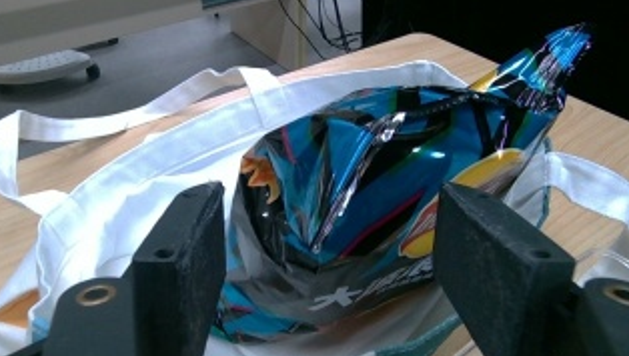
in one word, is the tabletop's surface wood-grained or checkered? wood-grained
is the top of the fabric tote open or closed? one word open
Which of the point at [549, 263] and the shiny blue snack bag located at [381, 199] is at the front, depth-wise? the point at [549, 263]
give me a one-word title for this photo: packaging
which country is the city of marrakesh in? morocco
